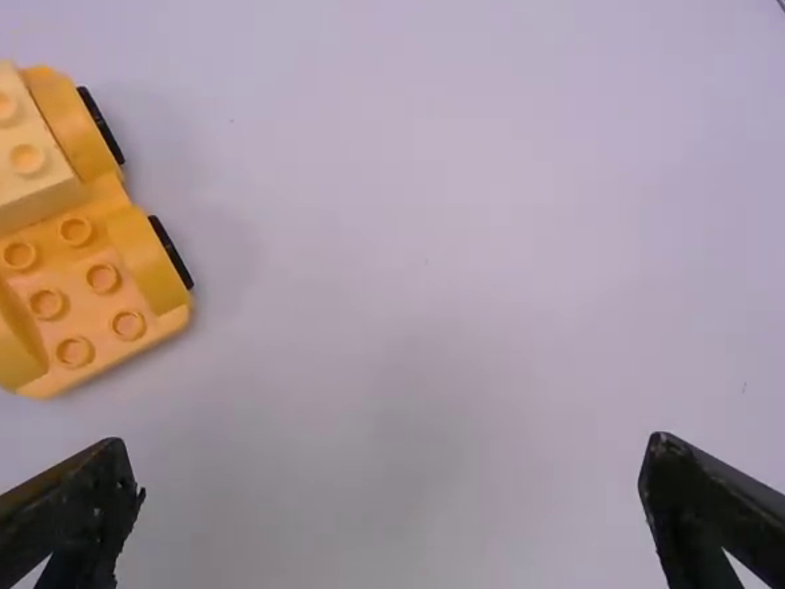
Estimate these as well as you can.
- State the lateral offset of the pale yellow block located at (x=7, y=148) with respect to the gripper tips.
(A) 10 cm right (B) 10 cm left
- (B) 10 cm left
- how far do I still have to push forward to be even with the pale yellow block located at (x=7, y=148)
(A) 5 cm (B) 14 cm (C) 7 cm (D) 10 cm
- (C) 7 cm
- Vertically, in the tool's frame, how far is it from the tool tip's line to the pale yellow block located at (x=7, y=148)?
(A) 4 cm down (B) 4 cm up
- (B) 4 cm up
